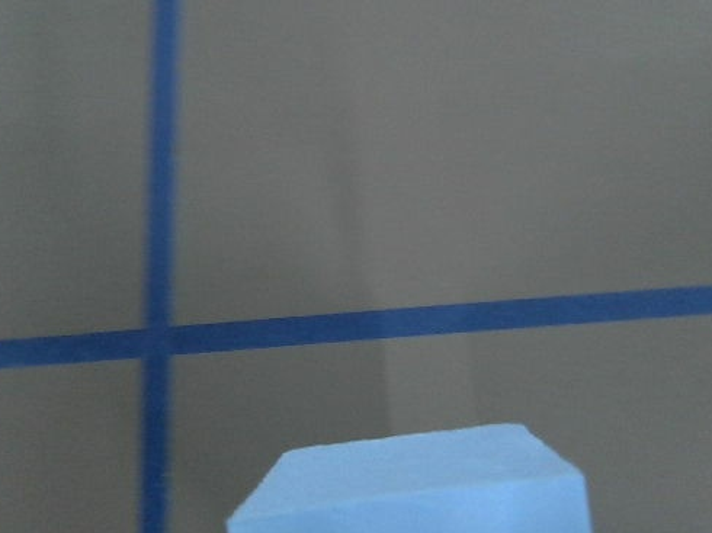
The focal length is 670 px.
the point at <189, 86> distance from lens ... 24.8 cm.
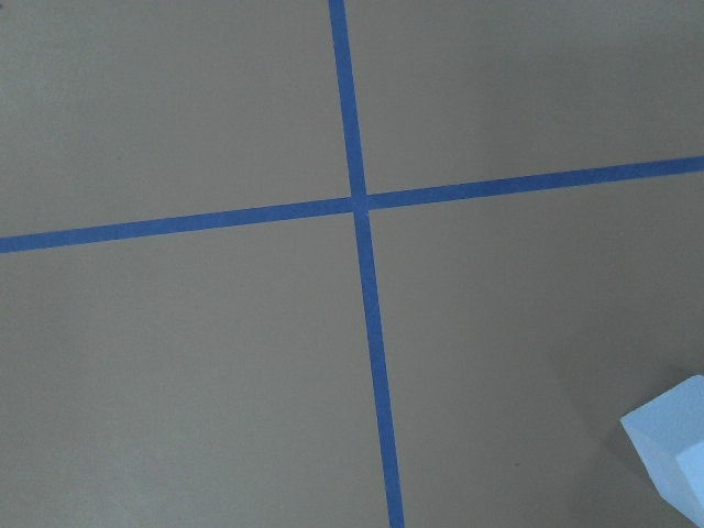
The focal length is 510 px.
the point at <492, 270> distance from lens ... 33.4 cm.
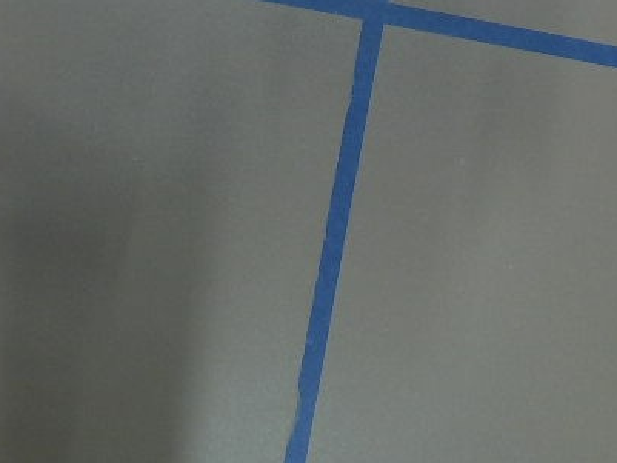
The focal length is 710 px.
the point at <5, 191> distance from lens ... 33.2 cm.
